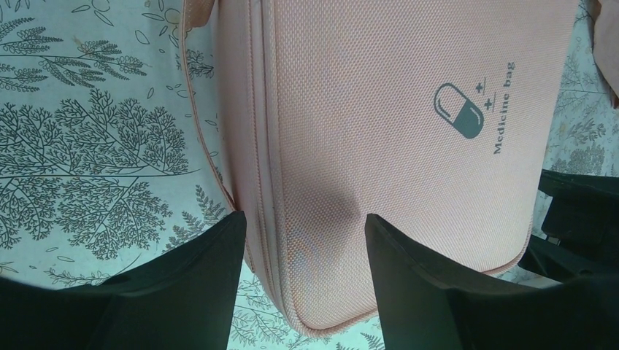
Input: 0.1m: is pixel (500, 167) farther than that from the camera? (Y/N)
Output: Y.
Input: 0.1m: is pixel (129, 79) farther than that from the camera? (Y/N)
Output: Y.
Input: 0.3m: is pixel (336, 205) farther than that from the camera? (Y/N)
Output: N.
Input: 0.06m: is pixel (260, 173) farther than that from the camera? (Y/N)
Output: Y.
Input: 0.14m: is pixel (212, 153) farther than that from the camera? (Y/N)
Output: Y.
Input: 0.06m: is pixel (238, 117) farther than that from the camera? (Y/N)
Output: Y.
